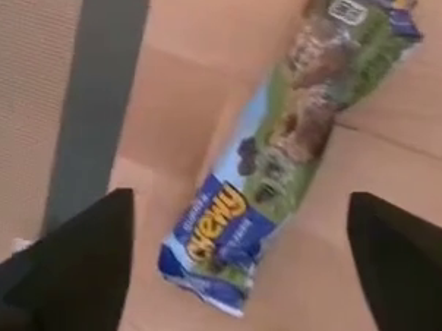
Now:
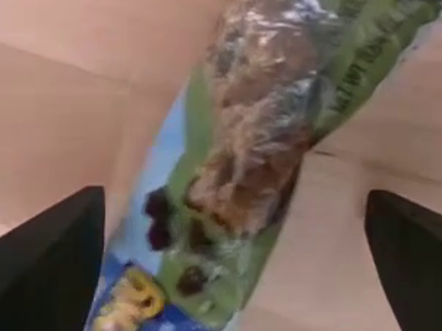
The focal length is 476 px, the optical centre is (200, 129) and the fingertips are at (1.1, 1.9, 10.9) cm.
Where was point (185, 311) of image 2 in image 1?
[259, 211]
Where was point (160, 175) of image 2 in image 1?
[250, 128]
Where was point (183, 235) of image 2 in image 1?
[261, 165]
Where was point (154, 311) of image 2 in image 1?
[239, 212]
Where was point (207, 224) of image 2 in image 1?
[278, 157]
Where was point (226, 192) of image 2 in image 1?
[292, 137]
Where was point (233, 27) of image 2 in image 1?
[300, 45]
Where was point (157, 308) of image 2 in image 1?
[241, 210]
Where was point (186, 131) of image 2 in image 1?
[268, 101]
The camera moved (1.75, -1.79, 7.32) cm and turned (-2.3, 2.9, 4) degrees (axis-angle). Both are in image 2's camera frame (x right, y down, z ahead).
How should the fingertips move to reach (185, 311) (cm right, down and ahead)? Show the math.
Same point in image 1: (259, 211)
Lens distortion: small
With the camera's turn undone = (259, 211) rotated by (2.3, -2.9, -4) degrees = (239, 188)
Disparity in y = 188 - 311 = -123 px
Pixels from centre = 188 - 129 = 59 px
Depth = (focal length · move down - pixels from centre · move ahead) / disparity = (476 · (-1.79) - 59 · 7.32) / (-123) = (-852.04 - 431.88) / (-123) = -1283.92 / (-123) = 10.4 cm
Right of the camera = (x - centre x) · depth / focal length = (185 - 200) · 10.4 / 476 = -0.3 cm
Down from the camera = (y - centre y) · depth / focal length = (311 - 129) · 10.4 / 476 = 4.0 cm
From the fingertips = (right, down, depth) - fingertips = (-0.3, 4.0, 10.4) - (1.1, 1.9, 10.9) = (-1.4, 2.1, -0.5) cm
Is that point where the fingertips would close? no
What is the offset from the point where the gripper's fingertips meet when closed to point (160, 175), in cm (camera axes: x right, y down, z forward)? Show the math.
Same point in image 1: (250, 128)
Lens distortion: small
With the camera's turn undone = (250, 128) rotated by (2.3, -2.9, -4) degrees = (225, 106)
Disparity in y = 106 - 175 = -69 px
Pixels from centre = 106 - 129 = -23 px
Depth = (focal length · move down - pixels from centre · move ahead) / disparity = (476 · (-1.79) - (-23) · 7.32) / (-69) = (-852.04 - (-168.36)) / (-69) = -683.68 / (-69) = 9.9 cm
Right of the camera = (x - centre x) · depth / focal length = (160 - 200) · 9.9 / 476 = -0.8 cm
Down from the camera = (y - centre y) · depth / focal length = (175 - 129) · 9.9 / 476 = 1.0 cm
From the fingertips = (right, down, depth) - fingertips = (-0.8, 1.0, 9.9) - (1.1, 1.9, 10.9) = (-1.9, -0.9, -1.0) cm
Is that point where the fingertips would close? maybe
